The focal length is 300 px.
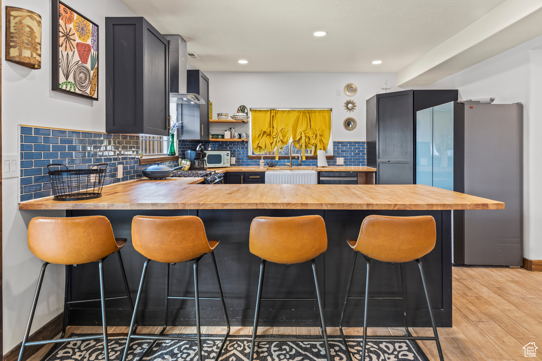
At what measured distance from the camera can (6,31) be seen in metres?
1.63

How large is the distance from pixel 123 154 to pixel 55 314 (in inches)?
58.1

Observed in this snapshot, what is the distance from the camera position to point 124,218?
2045 millimetres

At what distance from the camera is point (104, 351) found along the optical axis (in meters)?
1.64

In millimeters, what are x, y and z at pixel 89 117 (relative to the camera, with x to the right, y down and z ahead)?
(-1454, -504, 2398)

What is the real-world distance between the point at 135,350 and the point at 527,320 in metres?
2.70

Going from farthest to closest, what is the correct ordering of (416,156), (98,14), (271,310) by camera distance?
(416,156), (98,14), (271,310)

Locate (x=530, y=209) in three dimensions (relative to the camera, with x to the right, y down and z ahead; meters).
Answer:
(2.78, 0.31, 3.20)

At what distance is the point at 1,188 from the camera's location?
1.61 m

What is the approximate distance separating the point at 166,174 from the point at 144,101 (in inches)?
31.6

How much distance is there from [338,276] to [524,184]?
2689mm

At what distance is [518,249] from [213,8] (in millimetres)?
4079

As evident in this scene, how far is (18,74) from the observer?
1.73 m

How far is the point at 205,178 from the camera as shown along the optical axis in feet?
11.3

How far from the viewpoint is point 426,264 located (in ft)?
6.78

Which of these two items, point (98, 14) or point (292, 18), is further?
point (292, 18)

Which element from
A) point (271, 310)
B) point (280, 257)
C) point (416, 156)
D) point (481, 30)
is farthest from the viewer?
point (416, 156)

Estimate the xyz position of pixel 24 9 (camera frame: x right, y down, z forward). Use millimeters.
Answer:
(-1389, -965, 1686)

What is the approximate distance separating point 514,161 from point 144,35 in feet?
13.0

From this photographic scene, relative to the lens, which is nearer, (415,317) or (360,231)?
(360,231)

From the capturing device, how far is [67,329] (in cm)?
205

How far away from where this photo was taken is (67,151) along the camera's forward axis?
7.04 ft

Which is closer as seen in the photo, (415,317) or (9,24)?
(9,24)
